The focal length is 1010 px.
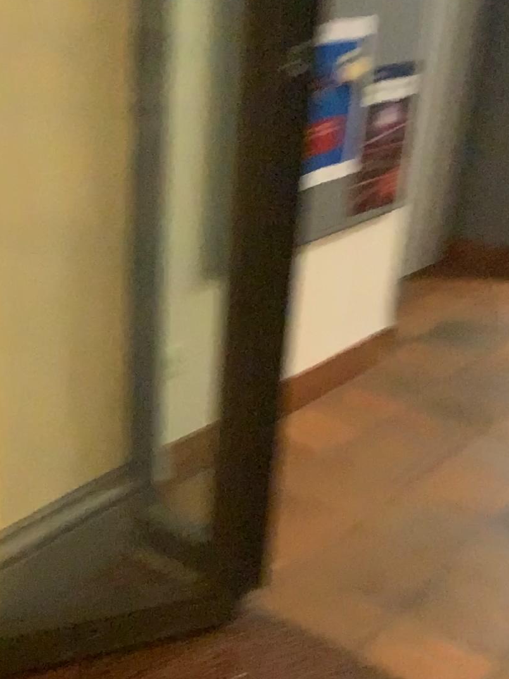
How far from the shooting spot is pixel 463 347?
3719mm

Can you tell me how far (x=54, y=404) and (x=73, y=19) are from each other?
750 mm

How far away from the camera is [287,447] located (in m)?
2.91

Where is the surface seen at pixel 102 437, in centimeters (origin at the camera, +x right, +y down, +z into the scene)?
(-35, 22, 229)

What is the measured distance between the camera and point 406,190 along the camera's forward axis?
3480mm

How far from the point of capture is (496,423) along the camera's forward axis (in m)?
3.17

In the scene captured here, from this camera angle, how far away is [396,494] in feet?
8.93

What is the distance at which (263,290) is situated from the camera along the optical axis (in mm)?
1898

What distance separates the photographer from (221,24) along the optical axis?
67.1 inches

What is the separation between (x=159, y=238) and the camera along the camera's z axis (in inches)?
70.3

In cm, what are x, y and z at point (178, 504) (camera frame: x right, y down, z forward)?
(-18, 39, 240)

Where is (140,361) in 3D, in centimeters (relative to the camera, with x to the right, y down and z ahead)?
(-25, 5, 221)

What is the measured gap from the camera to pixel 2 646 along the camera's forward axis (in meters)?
1.92

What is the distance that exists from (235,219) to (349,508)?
1099 millimetres
